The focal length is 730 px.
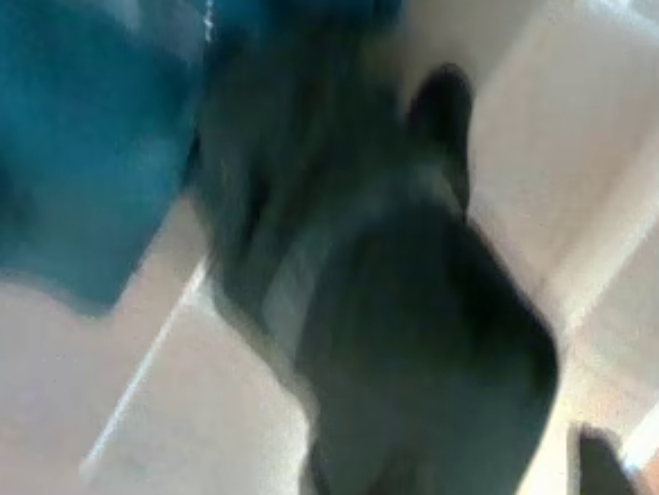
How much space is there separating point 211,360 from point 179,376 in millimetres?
14

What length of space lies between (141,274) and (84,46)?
0.363 ft

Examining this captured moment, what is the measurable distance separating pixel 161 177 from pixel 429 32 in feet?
0.334

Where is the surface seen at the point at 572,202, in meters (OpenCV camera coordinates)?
(0.094, -0.017, 0.273)

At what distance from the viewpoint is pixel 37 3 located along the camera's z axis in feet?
0.610

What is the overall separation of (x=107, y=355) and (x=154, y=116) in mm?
130

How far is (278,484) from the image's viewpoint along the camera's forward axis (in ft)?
1.067

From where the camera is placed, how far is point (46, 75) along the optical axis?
19.4 cm

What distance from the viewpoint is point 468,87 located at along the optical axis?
0.254 m

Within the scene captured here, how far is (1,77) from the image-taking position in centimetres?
19.5

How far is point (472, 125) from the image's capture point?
0.260 meters

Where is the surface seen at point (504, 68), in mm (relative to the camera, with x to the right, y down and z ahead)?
(62, -63, 252)

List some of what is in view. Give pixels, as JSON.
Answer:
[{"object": "dark garment", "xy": [411, 376]}]

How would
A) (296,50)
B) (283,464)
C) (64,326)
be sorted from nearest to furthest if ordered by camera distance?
(296,50) < (64,326) < (283,464)

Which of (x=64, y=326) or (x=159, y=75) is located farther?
(x=64, y=326)

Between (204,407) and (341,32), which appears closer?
(341,32)

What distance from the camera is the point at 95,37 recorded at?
18.9cm

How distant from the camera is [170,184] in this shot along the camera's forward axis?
21.3cm
